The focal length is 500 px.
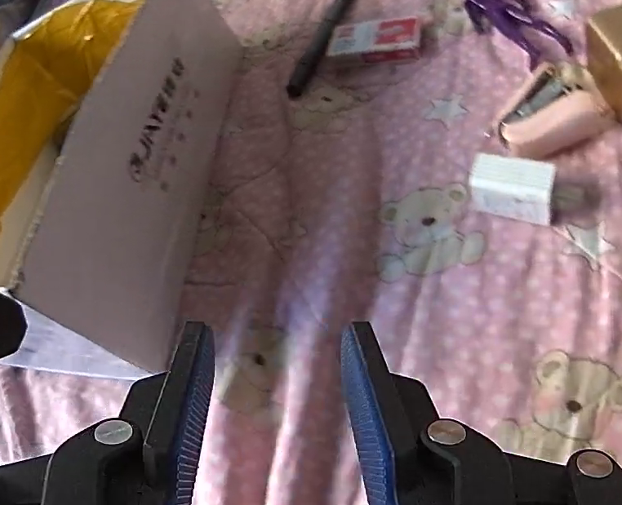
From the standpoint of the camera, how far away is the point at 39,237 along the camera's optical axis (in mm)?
209

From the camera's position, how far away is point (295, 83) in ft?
1.17

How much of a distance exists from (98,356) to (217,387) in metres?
0.07

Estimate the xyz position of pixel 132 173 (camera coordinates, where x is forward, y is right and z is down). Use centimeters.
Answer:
(27.7, -10.3, -4.5)

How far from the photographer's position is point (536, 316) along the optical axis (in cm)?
22.1

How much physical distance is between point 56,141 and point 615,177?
508mm

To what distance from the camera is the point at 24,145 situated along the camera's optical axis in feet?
1.45

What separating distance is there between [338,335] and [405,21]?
0.768ft

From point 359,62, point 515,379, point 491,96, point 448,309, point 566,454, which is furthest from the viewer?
point 359,62

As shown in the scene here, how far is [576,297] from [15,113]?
1.640 feet

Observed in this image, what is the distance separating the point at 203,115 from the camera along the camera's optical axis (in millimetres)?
354

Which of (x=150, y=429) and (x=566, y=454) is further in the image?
(x=566, y=454)

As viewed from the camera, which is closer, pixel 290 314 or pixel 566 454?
pixel 566 454

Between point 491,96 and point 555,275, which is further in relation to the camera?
point 491,96

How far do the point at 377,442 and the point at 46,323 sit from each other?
0.19m

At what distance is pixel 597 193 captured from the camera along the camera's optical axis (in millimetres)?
234

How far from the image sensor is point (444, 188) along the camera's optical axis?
0.28 metres

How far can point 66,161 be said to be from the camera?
227mm

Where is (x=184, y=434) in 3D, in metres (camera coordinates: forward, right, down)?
(0.083, -0.022, 0.033)

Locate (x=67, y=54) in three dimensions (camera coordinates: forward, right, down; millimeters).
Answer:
(442, -247, -200)

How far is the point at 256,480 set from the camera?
9.03 inches

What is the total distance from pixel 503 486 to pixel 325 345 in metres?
0.18

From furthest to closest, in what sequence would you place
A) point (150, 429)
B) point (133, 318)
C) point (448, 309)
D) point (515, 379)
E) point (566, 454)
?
point (133, 318), point (448, 309), point (515, 379), point (566, 454), point (150, 429)
